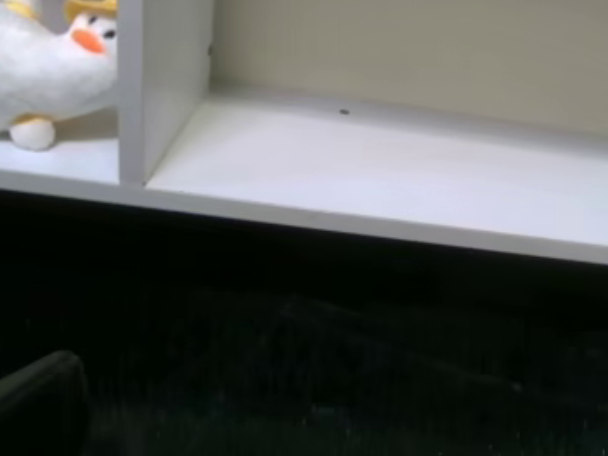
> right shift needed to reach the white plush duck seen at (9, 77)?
No
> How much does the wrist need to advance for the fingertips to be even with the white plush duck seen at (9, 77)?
About 20.9 cm
